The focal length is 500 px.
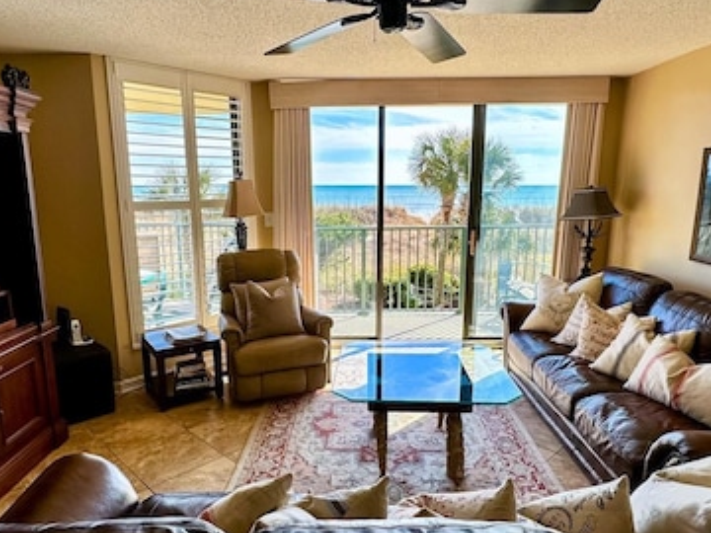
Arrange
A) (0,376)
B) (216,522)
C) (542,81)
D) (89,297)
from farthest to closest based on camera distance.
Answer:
(542,81), (89,297), (0,376), (216,522)

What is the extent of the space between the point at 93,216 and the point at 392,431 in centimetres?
250

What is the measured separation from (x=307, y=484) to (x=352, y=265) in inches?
106

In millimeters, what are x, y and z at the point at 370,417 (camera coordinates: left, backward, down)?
(-92, -3194, 985)

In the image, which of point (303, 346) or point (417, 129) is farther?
point (417, 129)

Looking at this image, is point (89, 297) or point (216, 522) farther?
point (89, 297)

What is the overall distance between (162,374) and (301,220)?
1.90 m

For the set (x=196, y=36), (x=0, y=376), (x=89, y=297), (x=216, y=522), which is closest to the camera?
(x=216, y=522)

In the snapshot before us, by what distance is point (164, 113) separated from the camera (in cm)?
377

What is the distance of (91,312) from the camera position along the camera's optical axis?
358 centimetres

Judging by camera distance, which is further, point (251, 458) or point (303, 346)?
point (303, 346)

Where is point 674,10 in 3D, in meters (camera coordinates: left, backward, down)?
(-1.64, -2.66, -1.31)

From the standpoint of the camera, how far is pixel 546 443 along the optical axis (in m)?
2.90

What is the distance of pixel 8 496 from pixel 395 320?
11.4 ft

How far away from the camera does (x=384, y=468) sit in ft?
8.47

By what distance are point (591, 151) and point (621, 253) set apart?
934 mm

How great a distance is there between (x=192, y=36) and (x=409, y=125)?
2.09 meters

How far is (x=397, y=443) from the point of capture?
2.91 metres

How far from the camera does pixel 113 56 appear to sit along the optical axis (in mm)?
3403

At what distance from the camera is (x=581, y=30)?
2.97 metres

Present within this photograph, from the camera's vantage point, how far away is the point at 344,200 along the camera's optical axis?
15.4 feet

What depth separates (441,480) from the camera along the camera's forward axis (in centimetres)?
254

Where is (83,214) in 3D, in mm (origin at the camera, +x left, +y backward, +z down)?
(1895, -3471, -355)
